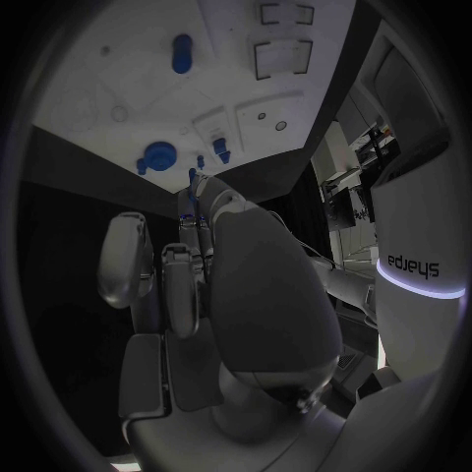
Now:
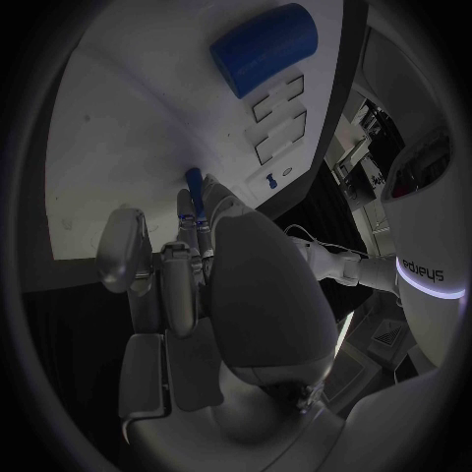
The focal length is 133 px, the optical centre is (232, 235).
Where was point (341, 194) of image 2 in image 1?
[323, 211]
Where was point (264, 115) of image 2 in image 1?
[268, 25]
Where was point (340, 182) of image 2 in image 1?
[325, 200]
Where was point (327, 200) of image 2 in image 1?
[309, 211]
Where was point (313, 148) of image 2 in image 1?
[310, 120]
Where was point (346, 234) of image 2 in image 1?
[320, 250]
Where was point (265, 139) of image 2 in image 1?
[264, 48]
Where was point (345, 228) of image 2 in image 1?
[320, 244]
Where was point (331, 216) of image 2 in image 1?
[309, 228]
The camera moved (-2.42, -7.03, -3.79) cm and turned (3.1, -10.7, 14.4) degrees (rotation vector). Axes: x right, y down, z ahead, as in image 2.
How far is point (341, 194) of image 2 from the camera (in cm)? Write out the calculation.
Same point in image 1: (323, 211)
Lens distortion: too large to triangulate
Depth by eye ≈ 112.8 cm
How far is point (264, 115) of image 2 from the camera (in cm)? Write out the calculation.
Same point in image 1: (268, 25)
Lens distortion: too large to triangulate
Depth by eye ≈ 10.1 cm
